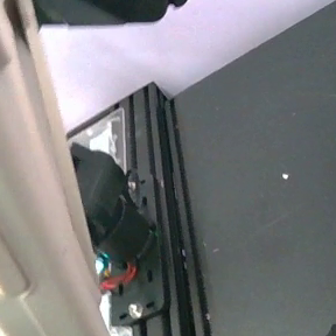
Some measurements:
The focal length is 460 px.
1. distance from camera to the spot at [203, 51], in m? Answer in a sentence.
From where the picture was taken, the spot at [203, 51] is about 0.727 m away.
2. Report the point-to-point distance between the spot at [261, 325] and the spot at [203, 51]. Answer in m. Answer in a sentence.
The direct distance between the spot at [261, 325] and the spot at [203, 51] works out to 0.461 m.
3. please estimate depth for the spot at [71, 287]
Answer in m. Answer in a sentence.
The picture puts the spot at [71, 287] at a depth of 0.069 m.
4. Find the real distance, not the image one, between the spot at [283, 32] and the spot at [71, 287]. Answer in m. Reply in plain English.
Straight-line distance, the spot at [283, 32] to the spot at [71, 287]: 0.634 m.
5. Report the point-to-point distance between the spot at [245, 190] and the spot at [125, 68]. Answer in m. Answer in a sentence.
Taking depth into account, the spot at [245, 190] and the spot at [125, 68] are 0.335 m apart.
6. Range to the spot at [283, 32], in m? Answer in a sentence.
The spot at [283, 32] has a depth from the camera of 0.641 m.
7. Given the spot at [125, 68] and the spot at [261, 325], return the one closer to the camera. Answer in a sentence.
Of the spot at [125, 68] and the spot at [261, 325], the one in front from the camera's view is the spot at [261, 325].
